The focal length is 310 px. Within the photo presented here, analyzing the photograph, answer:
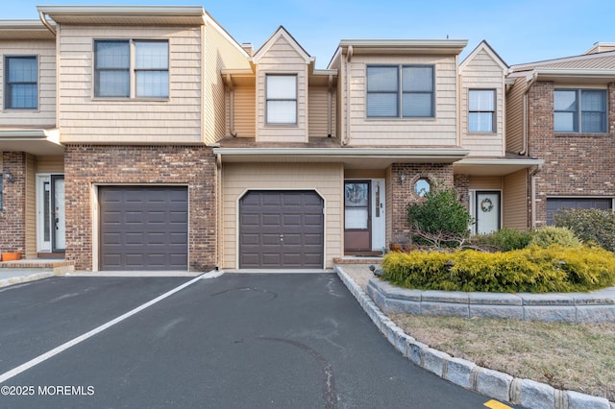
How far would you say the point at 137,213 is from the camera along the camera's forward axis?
28.6 ft

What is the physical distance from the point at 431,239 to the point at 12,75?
41.7 ft

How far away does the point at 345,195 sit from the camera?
1017 centimetres

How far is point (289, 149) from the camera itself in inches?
328

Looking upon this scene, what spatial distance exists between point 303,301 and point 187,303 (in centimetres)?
213

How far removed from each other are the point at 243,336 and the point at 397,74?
8381 millimetres

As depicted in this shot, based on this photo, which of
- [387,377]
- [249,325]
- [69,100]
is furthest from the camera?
[69,100]

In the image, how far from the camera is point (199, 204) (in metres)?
8.55

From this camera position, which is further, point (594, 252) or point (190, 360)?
point (594, 252)

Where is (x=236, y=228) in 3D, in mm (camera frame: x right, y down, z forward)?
(-2083, 694, 9102)

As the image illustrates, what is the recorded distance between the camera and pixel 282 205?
9258mm

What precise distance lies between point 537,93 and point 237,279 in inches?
435

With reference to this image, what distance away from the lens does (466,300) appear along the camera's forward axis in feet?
14.5

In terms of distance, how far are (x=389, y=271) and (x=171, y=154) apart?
21.7 feet

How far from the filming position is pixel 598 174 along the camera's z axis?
10.1 m

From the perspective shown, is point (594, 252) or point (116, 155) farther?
point (116, 155)

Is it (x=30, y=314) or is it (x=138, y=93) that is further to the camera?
(x=138, y=93)

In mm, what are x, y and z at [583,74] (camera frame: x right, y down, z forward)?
(8870, -4180, 9906)

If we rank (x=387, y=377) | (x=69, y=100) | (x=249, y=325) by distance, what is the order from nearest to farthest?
(x=387, y=377) → (x=249, y=325) → (x=69, y=100)

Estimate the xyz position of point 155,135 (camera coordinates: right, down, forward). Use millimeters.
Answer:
(-4115, -1856, 8336)

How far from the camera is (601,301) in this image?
4.31 metres

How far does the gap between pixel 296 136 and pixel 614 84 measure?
1067 cm

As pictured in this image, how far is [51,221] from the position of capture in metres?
9.60
